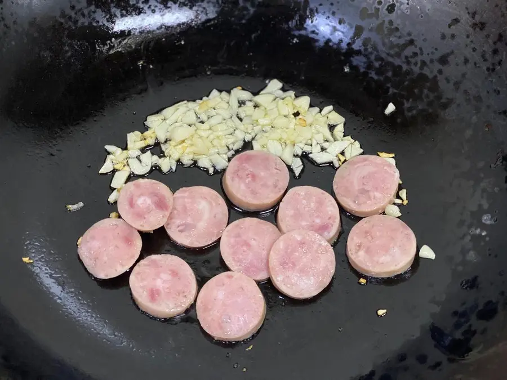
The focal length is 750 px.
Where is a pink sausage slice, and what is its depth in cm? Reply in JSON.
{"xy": [301, 264], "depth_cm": 33.6}
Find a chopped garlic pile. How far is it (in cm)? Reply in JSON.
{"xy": [231, 131], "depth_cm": 38.3}
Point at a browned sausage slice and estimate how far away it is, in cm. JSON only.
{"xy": [381, 246], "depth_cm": 34.3}
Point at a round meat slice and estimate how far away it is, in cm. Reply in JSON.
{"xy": [231, 307], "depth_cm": 32.9}
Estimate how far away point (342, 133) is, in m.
0.385
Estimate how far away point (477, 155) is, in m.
0.373
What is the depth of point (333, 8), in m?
0.405
